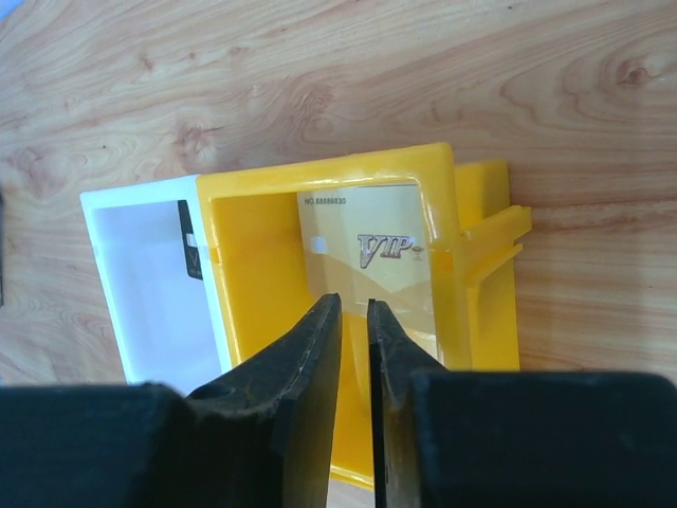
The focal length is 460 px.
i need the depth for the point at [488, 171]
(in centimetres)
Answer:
17.5 centimetres
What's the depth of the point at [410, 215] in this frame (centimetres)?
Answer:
18.2 centimetres
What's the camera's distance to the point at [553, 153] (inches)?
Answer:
7.0 inches
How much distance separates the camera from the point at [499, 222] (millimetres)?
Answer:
164 millimetres
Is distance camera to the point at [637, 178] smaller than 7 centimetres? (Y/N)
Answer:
N
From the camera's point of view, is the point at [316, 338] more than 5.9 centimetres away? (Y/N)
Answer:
Y
